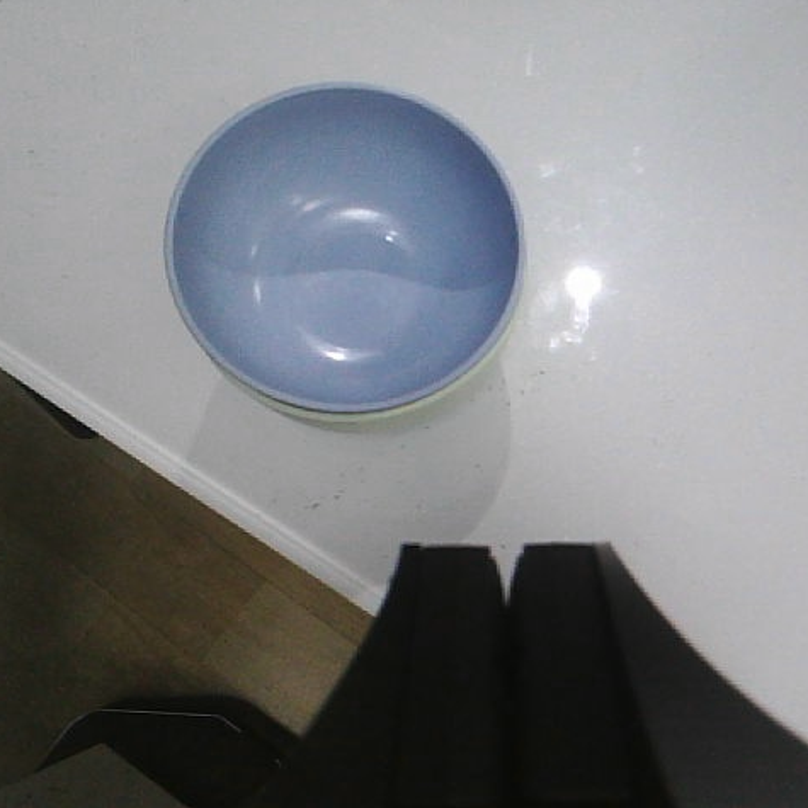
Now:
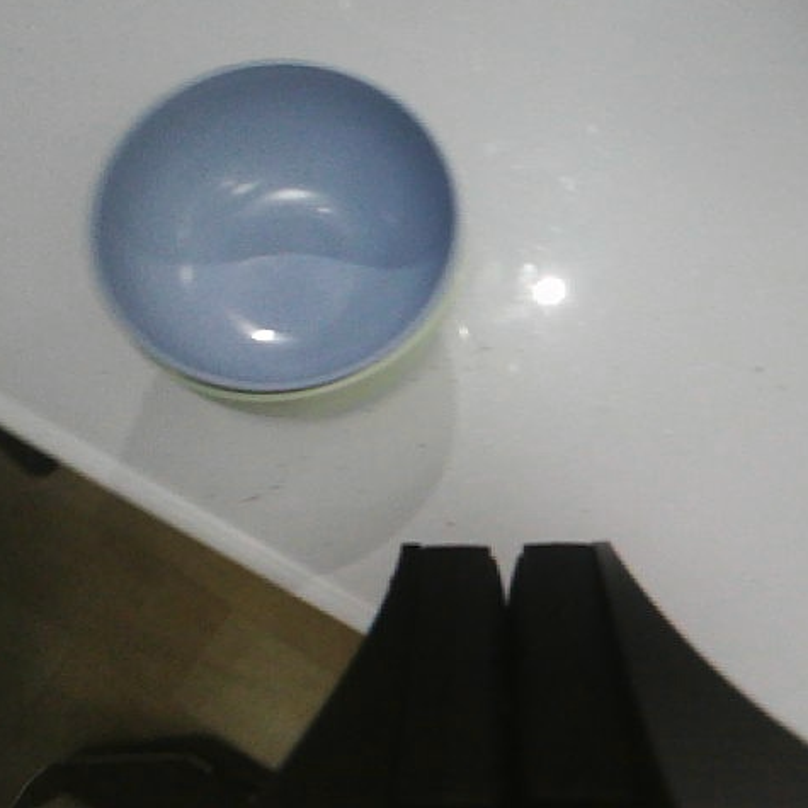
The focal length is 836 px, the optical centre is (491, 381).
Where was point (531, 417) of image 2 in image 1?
[581, 442]
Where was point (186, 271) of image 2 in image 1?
[255, 284]
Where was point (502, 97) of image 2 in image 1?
[565, 116]
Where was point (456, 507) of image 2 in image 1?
[505, 527]
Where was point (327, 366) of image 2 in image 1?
[388, 385]
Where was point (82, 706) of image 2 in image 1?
[118, 661]
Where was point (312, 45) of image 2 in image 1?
[380, 53]
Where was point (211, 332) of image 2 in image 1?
[279, 346]
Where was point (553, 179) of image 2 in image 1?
[612, 202]
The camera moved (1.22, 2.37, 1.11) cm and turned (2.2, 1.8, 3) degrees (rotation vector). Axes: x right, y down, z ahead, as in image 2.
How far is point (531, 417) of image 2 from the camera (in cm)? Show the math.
Same point in image 1: (581, 442)
Lens distortion: small
Corrected for the turn = (581, 442) rotated by (-2.2, -1.8, -3) degrees = (559, 470)
Disparity in y = 470 - 417 = 53 px
Pixels from centre = 470 - 381 = 89 px
Depth = (focal length * move down - pixels from centre * move ahead) / disparity = (836 * 2.37 - 89 * 1.11) / 53 = (1981.32 - 98.79) / 53 = 1882.53 / 53 = 35.5 cm
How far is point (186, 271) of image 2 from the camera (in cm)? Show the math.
Same point in image 1: (255, 284)
Lens distortion: small
Corrected for the turn = (255, 284) rotated by (-2.2, -1.8, -3) degrees = (223, 329)
Disparity in y = 329 - 271 = 58 px
Pixels from centre = 329 - 381 = -52 px
Depth = (focal length * move down - pixels from centre * move ahead) / disparity = (836 * 2.37 - (-52) * 1.11) / 58 = (1981.32 - (-57.72)) / 58 = 2039.04 / 58 = 35.2 cm
